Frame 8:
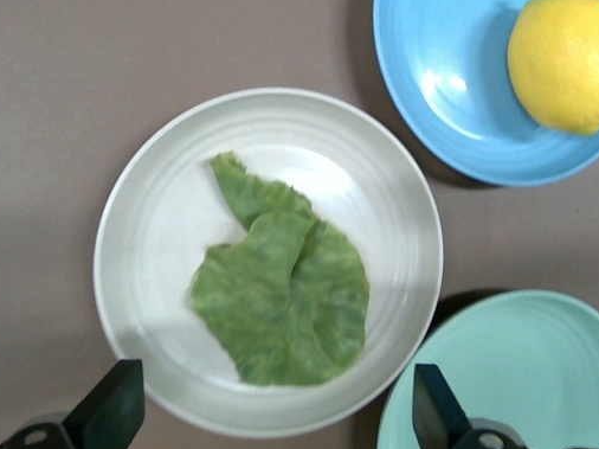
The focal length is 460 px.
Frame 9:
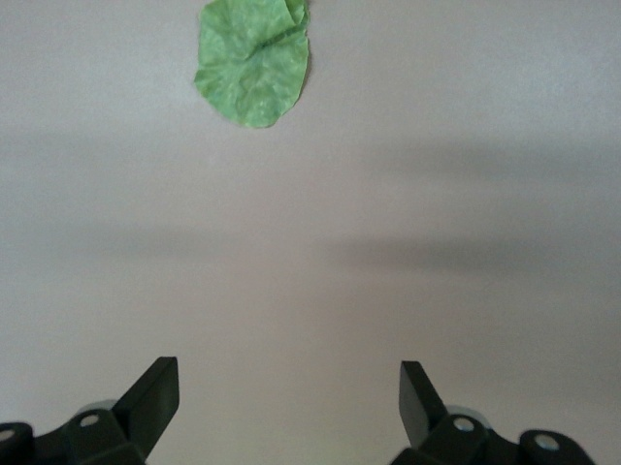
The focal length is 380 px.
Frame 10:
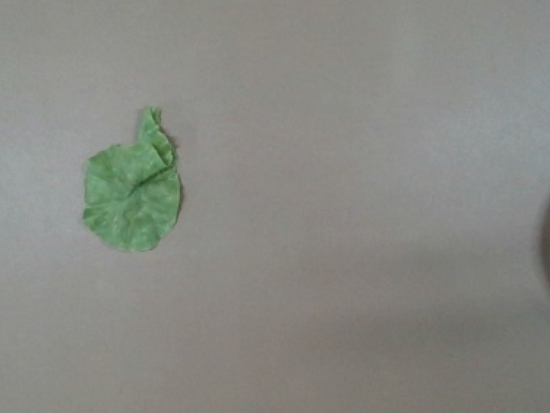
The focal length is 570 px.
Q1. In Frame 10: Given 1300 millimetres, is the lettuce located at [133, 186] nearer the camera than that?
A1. yes

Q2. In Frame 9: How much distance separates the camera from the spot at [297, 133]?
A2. Looks like 360 millimetres.

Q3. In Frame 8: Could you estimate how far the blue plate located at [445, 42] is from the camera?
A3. 284 millimetres.

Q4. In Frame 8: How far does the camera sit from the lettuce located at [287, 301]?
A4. 270 millimetres.

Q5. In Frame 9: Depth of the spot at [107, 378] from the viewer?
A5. 471 millimetres or so.

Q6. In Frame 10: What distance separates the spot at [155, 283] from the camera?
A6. Around 601 millimetres.

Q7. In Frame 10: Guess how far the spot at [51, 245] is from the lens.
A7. Roughly 593 millimetres from the viewpoint.

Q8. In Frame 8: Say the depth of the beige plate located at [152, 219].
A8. Approximately 249 millimetres.

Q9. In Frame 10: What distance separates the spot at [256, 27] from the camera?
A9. I'd estimate 612 millimetres.

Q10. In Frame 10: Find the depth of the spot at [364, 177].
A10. Somewhere near 619 millimetres.

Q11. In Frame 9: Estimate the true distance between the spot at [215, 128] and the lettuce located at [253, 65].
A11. Approximately 69 millimetres.

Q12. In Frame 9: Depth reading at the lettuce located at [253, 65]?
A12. Maybe 338 millimetres.

